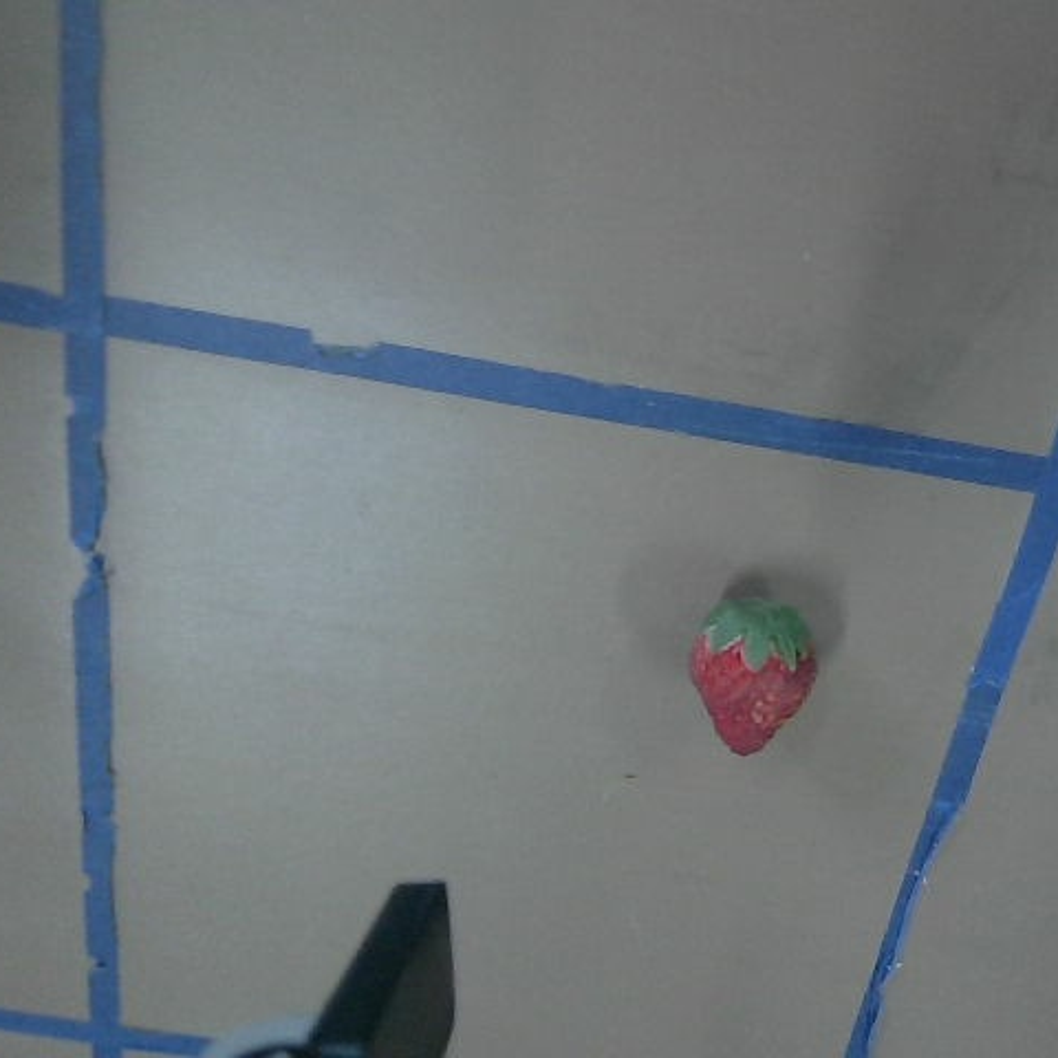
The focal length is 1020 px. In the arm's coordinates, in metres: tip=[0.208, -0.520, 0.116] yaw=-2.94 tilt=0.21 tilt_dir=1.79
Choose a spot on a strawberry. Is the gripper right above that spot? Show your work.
Strawberry: at (750, 662)
Spot straight below the gripper: (728, 650)
Error right in the image ~ 0.006 m
Error up in the image ~ -0.002 m
Image right, in the arm's axes = (cos(yaw), sin(yaw)) = (cos(-2.94), sin(-2.94)) = (-0.980, -0.200)
Image up, in the arm's axes = (-sin(yaw), cos(yaw)) = (0.200, -0.980)
Move = error right * image right + error up * image up = 0.006 * (-0.980, -0.200) + (-0.002) * (0.200, -0.980) = (-0.006, 0.001) m
Goal = tip + move = (0.208, -0.520) + (-0.006, 0.001) = (0.202, -0.519) m
Length of the move = sqrt((-0.006)**2 + 0.001**2) = 0.006 m
Lined up (within 0.02 m)? 0.006 < 0.02, so yes
